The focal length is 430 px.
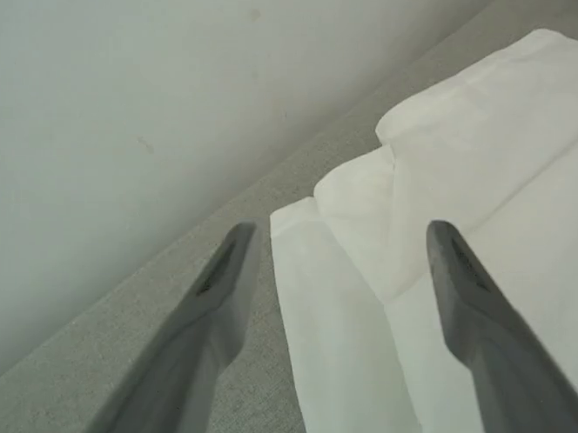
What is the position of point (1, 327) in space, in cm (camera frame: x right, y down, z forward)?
(-23.0, 8.8, 39.0)

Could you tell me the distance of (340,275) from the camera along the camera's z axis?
237 mm

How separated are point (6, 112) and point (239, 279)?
247 millimetres

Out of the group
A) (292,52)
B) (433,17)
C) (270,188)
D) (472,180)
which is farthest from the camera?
(433,17)

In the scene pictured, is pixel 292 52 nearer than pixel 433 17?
Yes

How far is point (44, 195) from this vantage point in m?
0.325

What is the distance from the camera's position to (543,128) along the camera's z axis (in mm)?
250

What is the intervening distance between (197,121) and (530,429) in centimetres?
33.3

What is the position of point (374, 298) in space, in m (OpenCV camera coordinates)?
(0.044, 0.043, 0.224)

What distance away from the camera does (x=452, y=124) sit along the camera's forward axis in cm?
26.9

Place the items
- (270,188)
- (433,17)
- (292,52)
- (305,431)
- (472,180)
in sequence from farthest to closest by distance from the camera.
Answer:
(433,17) > (292,52) > (270,188) > (472,180) > (305,431)

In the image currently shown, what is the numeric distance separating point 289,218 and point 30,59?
0.172 m

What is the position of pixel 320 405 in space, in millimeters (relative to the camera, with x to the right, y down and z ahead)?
(15, 87, 205)

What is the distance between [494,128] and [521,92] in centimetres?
4.1

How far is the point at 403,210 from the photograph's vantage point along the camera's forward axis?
9.65 inches

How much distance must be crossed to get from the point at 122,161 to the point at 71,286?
13.2 centimetres

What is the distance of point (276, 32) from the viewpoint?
0.335 m

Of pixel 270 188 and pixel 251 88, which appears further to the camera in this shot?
pixel 251 88

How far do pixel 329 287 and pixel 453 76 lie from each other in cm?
18.4

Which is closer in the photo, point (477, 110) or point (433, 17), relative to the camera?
point (477, 110)

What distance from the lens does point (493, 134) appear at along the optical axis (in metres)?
0.257

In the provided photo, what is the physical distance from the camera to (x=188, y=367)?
0.071m

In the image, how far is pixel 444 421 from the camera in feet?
0.611
